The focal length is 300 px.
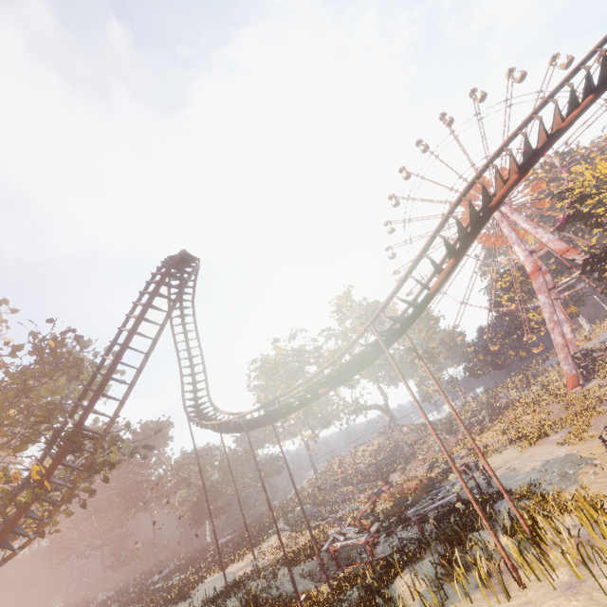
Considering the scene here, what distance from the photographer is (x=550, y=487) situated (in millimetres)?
15336

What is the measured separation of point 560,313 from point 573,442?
34.9 metres

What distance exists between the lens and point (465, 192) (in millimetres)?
12227

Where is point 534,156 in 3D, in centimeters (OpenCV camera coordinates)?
(961, -614, 1263)

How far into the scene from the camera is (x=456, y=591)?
35.3 ft

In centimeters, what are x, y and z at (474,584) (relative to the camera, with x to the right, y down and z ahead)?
(606, 996, 1075)

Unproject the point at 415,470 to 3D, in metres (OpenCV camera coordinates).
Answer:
(13.99, 20.84, 37.78)

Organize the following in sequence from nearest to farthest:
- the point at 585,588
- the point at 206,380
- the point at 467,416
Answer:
the point at 585,588, the point at 206,380, the point at 467,416

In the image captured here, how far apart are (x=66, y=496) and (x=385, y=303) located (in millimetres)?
18639

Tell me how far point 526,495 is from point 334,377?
1142cm

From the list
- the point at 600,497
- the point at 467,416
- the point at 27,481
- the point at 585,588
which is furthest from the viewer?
the point at 467,416

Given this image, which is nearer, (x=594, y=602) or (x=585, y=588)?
(x=594, y=602)

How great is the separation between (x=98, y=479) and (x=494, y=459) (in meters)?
90.2

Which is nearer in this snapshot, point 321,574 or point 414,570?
point 414,570

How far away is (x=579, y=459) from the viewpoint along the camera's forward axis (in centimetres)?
1711

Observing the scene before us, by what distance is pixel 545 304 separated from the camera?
138 feet

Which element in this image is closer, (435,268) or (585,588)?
(585,588)

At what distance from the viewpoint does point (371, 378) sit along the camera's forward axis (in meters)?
58.7

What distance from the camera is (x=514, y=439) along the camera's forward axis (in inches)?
1115

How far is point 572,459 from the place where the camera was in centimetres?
1756

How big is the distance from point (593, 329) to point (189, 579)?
100085mm

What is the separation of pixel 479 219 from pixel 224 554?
144 feet

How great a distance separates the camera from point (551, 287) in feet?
140
